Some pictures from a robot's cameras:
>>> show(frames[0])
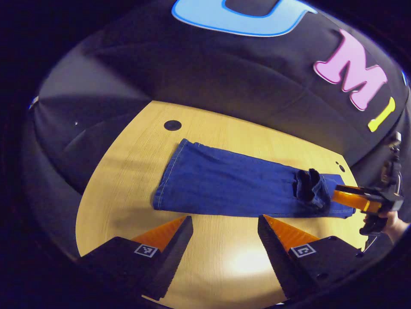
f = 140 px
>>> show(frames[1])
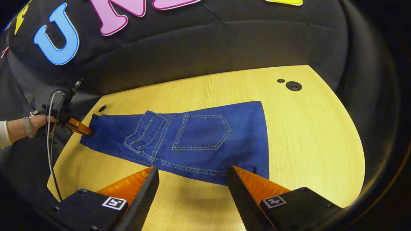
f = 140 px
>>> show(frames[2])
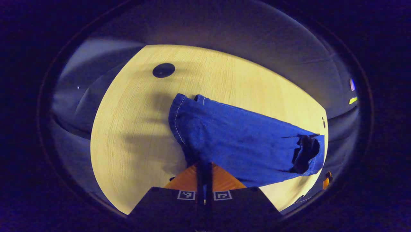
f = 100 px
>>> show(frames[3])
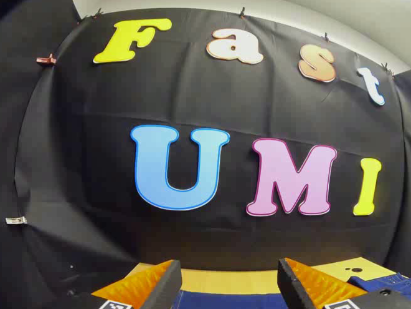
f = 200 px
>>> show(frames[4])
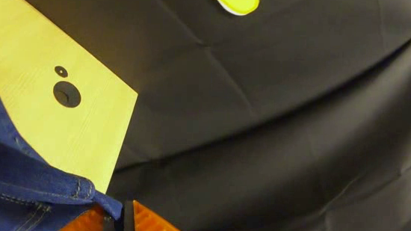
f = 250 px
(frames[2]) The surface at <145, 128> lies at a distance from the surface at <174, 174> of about 11.2 centimeters.
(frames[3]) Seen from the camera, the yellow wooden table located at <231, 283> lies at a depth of 61.5 centimeters.
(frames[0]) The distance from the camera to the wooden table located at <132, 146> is 31.5 centimeters.
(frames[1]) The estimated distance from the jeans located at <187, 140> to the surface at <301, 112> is 31.5 centimeters.
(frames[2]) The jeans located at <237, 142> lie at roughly 17.5 centimeters from the camera.
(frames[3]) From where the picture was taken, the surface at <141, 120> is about 81.5 centimeters away.
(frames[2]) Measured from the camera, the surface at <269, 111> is 21.2 centimeters away.
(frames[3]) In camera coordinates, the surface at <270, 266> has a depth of 73.9 centimeters.
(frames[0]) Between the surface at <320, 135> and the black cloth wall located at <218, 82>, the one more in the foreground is the black cloth wall located at <218, 82>.
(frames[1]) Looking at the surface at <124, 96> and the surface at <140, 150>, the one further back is the surface at <124, 96>.
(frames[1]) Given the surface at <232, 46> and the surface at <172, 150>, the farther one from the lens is the surface at <232, 46>.
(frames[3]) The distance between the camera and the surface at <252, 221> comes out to 76.7 centimeters.
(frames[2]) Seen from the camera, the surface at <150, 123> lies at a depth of 17.7 centimeters.
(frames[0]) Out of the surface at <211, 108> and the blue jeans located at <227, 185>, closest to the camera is the blue jeans located at <227, 185>.
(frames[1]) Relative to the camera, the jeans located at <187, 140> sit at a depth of 33.4 centimeters.
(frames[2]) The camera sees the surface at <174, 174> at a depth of 15.4 centimeters.
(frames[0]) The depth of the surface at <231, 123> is 43.2 centimeters.
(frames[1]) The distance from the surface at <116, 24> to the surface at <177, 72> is 31.7 centimeters.
